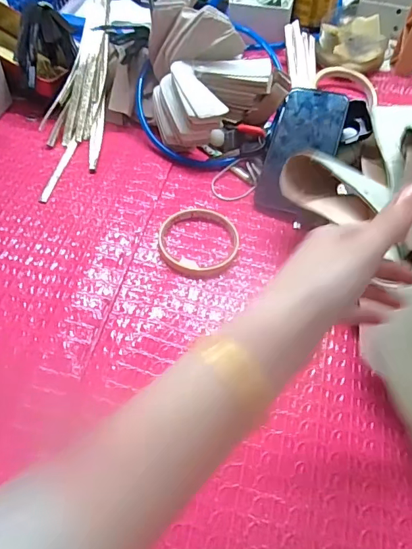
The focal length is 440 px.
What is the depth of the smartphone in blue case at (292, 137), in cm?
50.7
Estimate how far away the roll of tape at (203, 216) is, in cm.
46.0
